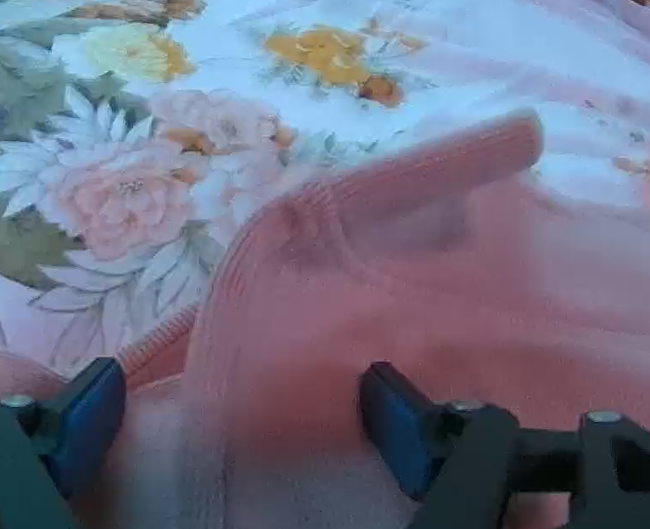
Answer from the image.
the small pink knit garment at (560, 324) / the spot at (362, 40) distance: 217 mm.
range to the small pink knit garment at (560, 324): 185 mm.
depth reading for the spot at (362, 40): 340 mm.
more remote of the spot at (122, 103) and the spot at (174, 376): The spot at (122, 103).
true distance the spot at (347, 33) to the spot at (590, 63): 203 mm.
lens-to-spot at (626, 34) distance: 508 mm.
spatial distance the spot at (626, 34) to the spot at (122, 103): 477 mm.
